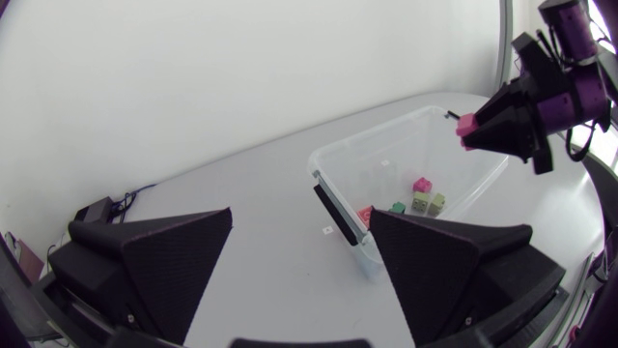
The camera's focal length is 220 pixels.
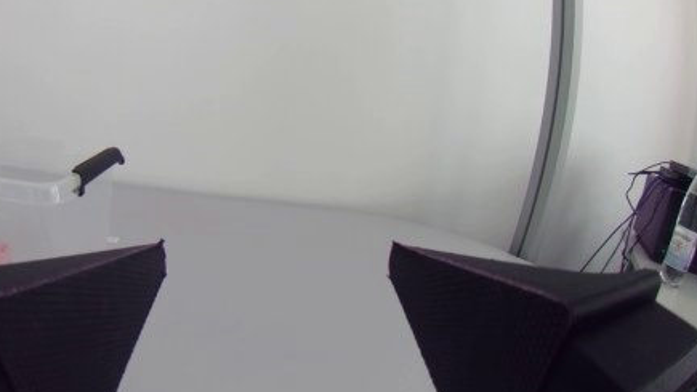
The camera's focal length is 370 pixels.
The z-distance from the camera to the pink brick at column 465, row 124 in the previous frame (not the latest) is 19.1 cm.
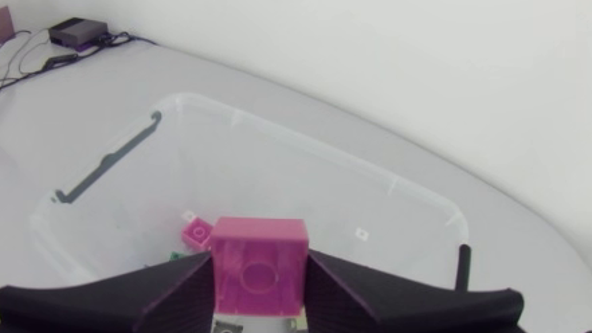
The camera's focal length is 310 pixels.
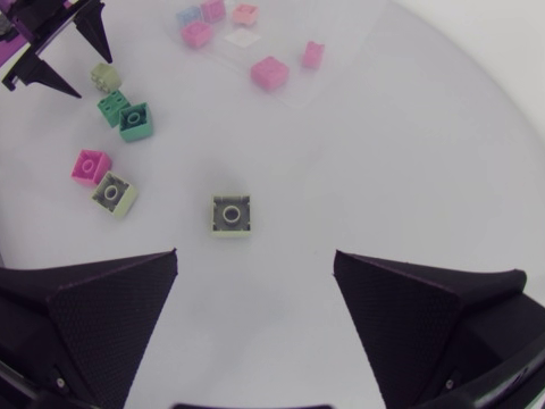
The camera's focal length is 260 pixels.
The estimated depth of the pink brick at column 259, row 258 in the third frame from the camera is 9.7 cm.
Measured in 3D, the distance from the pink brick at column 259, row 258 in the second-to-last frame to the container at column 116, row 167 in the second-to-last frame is 19.0 cm.
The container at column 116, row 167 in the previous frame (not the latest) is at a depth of 22.5 cm.
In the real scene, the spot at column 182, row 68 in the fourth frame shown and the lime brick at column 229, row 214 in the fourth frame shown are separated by 20.1 cm, point to point.
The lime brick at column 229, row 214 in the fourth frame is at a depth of 21.3 cm.
